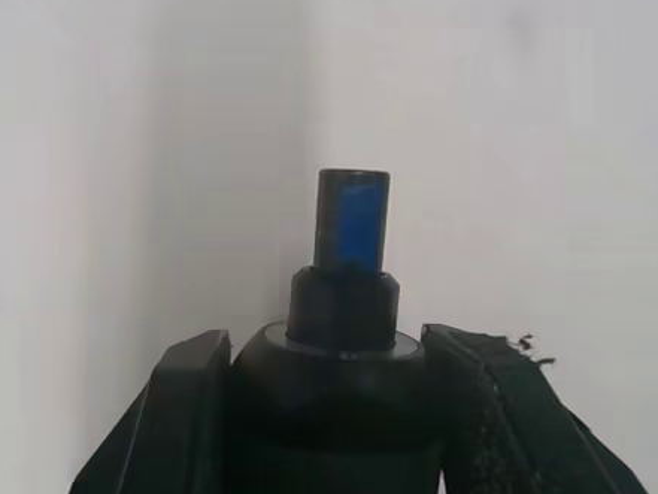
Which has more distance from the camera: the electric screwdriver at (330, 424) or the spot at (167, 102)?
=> spot at (167, 102)
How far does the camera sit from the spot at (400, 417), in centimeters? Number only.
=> 7.9
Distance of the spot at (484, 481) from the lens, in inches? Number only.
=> 2.8
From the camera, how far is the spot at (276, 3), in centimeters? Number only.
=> 17.6
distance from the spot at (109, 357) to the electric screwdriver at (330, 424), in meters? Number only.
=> 0.095
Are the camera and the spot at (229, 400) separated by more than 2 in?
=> Yes
